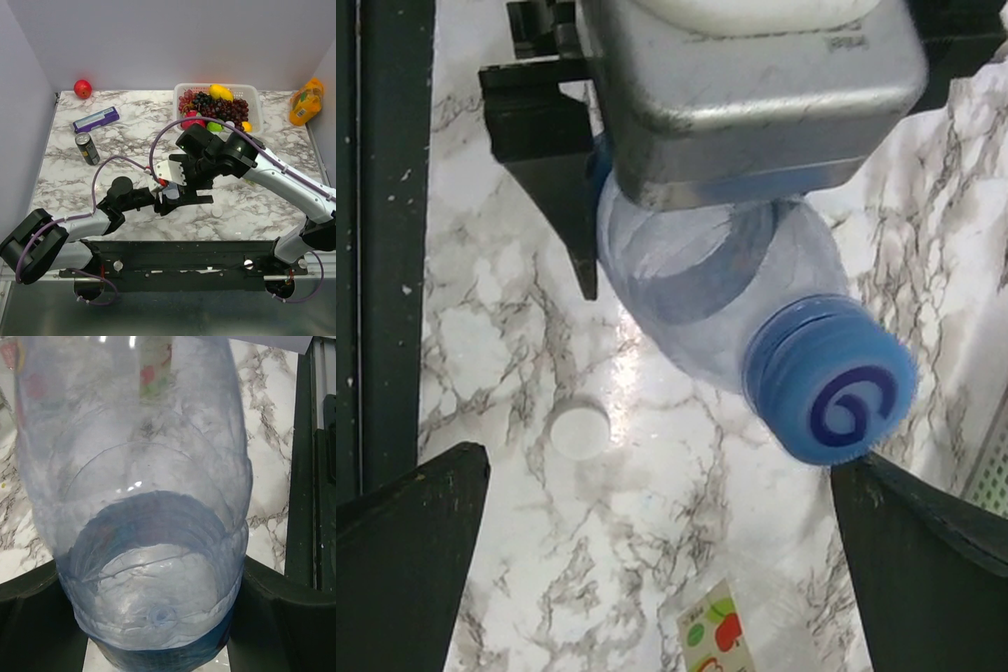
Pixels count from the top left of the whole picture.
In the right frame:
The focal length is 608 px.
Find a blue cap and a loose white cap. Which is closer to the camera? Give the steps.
Blue cap: at (831, 385), depth ~ 11.4 cm
Loose white cap: at (578, 430), depth ~ 39.0 cm
Comparison: 11.4 < 39.0
Answer: blue cap
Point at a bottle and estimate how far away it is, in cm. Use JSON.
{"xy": [708, 286], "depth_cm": 14.2}
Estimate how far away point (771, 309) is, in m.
0.128
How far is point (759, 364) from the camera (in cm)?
12.3
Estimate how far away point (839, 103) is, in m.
0.077
